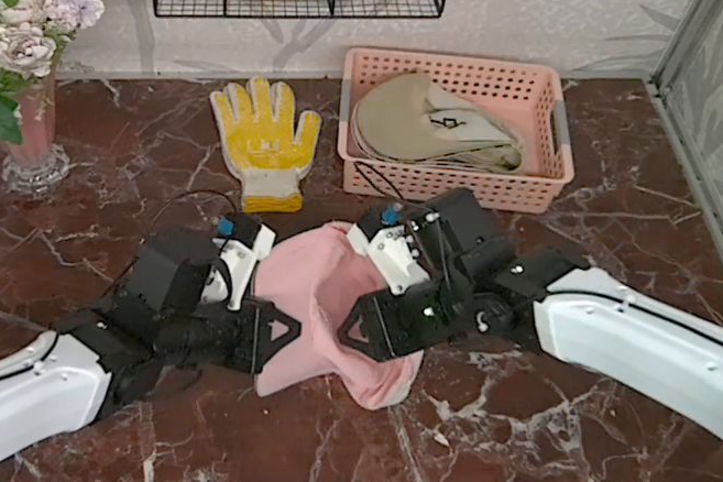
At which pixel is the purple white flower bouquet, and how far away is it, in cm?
(1, 25), 85.2 cm
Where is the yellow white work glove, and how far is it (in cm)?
(263, 146), 113.9 cm
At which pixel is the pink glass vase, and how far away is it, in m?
(36, 166), 1.086 m
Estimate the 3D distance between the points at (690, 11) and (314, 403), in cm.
78.9
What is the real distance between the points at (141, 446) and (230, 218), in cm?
29.1
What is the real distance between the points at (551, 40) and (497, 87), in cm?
14.3
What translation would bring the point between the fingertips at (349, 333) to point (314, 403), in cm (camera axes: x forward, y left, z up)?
4.2, 3.4, -8.7
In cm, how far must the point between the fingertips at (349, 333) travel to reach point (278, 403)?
12.3
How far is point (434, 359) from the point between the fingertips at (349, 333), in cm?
14.2
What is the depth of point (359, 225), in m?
0.829
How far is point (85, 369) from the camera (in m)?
0.598
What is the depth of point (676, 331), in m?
0.539
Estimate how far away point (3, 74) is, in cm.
87.6
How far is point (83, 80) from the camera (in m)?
1.242
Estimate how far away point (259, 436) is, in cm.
88.7
